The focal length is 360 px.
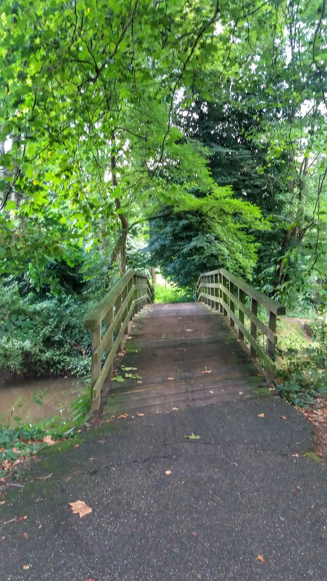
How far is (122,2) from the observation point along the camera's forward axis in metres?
3.78

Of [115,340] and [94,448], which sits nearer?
[94,448]

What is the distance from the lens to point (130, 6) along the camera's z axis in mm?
3611

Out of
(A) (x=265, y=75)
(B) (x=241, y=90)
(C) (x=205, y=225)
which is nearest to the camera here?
(A) (x=265, y=75)

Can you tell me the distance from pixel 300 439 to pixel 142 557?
189cm

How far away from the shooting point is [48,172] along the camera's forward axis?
5883mm

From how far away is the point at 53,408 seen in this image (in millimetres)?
8898

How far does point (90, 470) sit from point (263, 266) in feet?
36.9

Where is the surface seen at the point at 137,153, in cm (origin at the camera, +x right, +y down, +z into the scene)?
(-61, -325, 862)

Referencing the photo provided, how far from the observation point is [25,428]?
12.9 ft

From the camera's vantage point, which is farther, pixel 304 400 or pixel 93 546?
pixel 304 400

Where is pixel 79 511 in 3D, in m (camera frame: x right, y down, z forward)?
(-0.54, 1.43, 2.34)

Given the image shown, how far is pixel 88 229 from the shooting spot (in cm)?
689

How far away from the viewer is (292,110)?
9031 millimetres

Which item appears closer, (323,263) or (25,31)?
(25,31)

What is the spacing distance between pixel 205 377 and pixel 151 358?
1.07 metres

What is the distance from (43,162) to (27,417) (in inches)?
229

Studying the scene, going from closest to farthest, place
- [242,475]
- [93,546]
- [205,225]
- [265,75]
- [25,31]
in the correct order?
1. [93,546]
2. [242,475]
3. [25,31]
4. [265,75]
5. [205,225]

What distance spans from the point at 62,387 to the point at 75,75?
26.8ft

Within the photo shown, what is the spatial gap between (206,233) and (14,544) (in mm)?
11842

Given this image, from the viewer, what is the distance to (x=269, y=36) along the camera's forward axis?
574cm

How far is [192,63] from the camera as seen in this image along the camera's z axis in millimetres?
4121

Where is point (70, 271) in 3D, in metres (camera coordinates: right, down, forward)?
(-3.27, -0.68, 12.73)
